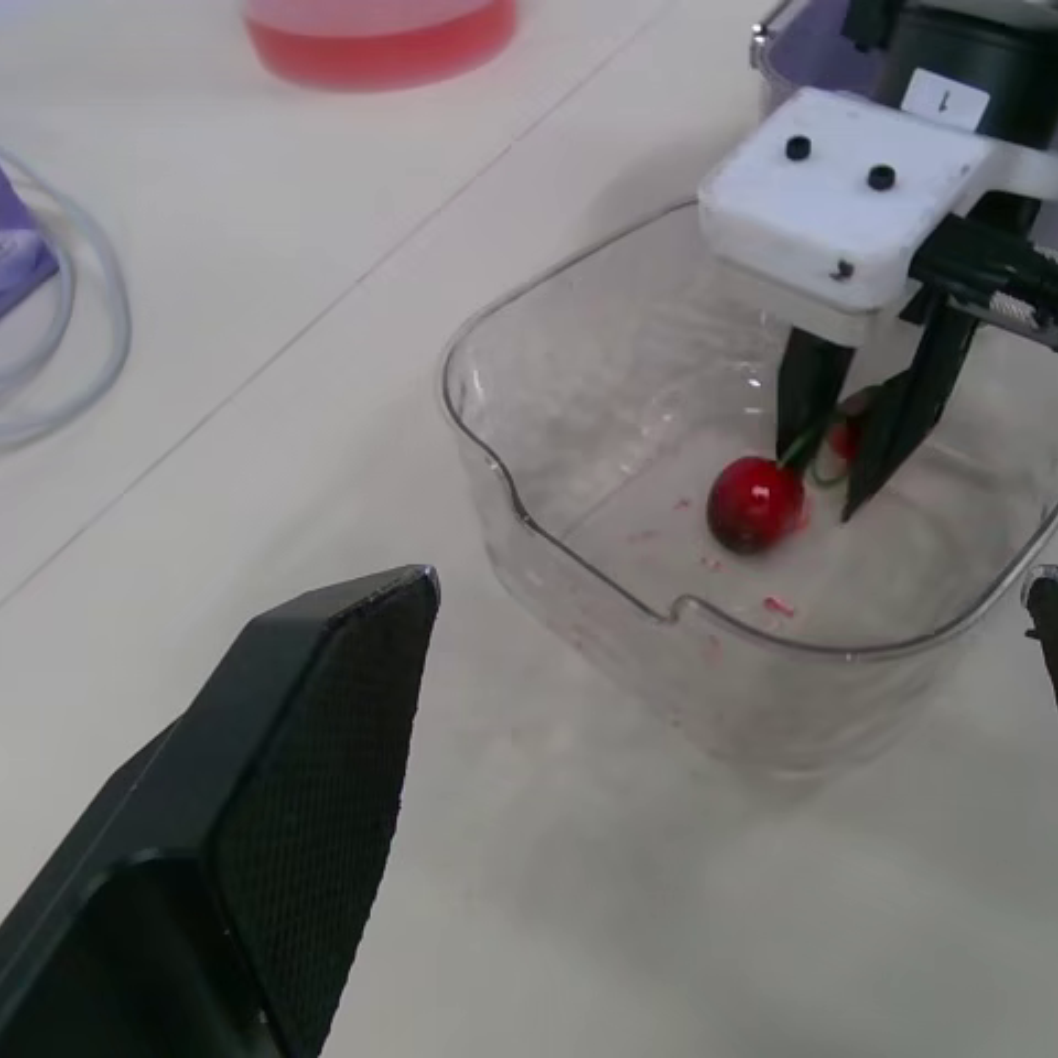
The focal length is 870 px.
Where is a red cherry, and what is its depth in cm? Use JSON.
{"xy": [757, 497], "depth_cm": 27.4}
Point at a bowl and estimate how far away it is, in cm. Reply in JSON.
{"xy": [600, 395], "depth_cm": 31.3}
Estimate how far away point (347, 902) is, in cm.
7.3
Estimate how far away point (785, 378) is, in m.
0.270
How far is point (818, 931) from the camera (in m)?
0.203
